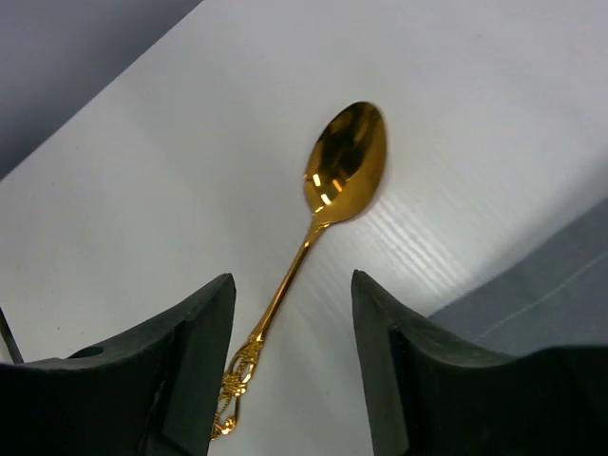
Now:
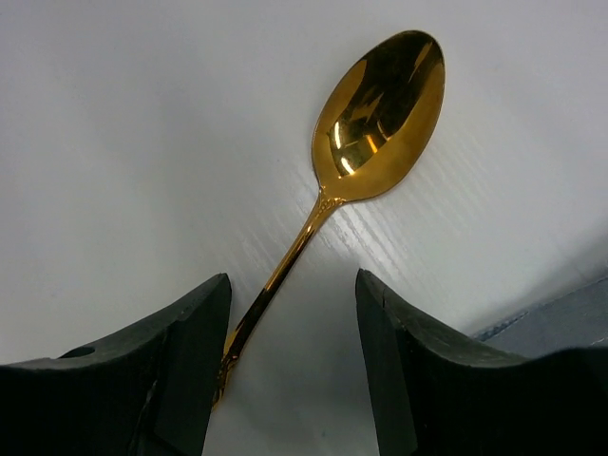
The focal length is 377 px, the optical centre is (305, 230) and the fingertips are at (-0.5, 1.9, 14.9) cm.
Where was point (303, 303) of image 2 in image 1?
[308, 299]
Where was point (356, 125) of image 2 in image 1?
[327, 172]
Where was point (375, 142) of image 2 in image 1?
[340, 184]
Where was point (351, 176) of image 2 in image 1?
[331, 205]
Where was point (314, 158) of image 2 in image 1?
[306, 194]
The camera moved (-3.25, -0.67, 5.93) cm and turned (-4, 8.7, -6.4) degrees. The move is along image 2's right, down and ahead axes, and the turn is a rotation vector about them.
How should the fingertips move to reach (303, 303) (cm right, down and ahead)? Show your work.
Same point in image 1: (308, 299)
Lens distortion: small
With the camera's turn undone = (308, 299) rotated by (4, -8.7, 6.4) degrees = (244, 269)
Disparity in x = 244 - 303 = -59 px
Pixels from centre = 244 - 305 = -61 px
Depth = (focal length × move right - pixels from centre × move ahead) / disparity = (377 × (-3.25) - (-61) × 5.93) / (-59) = (-1225.25 - (-361.73)) / (-59) = -863.52 / (-59) = 14.6 cm
Right of the camera = (x - centre x) × depth / focal length = (303 - 305) × 14.6 / 377 = -0.1 cm
Down from the camera = (y - centre y) × depth / focal length = (303 - 230) × 14.6 / 377 = 2.8 cm
Offset = (right, down, depth) - fingertips = (-0.1, 2.8, 14.6) - (-0.5, 1.9, 14.9) = (0.4, 0.9, -0.3) cm
If I closed now, would that point be between the fingertips? yes
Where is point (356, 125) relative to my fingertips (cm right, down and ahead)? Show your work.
Same point in image 1: (327, 172)
Lens distortion: small
With the camera's turn undone = (327, 172) rotated by (4, -8.7, 6.4) degrees = (278, 144)
Disparity in x = 278 - 356 = -78 px
Pixels from centre = 278 - 305 = -27 px
Depth = (focal length × move right - pixels from centre × move ahead) / disparity = (377 × (-3.25) - (-27) × 5.93) / (-78) = (-1225.25 - (-160.11)) / (-78) = -1065.14 / (-78) = 13.7 cm
Right of the camera = (x - centre x) × depth / focal length = (356 - 305) × 13.7 / 377 = 1.9 cm
Down from the camera = (y - centre y) × depth / focal length = (125 - 230) × 13.7 / 377 = -3.8 cm
Offset = (right, down, depth) - fingertips = (1.9, -3.8, 13.7) - (-0.5, 1.9, 14.9) = (2.4, -5.7, -1.2) cm
If I closed now, would that point be between the fingertips? no
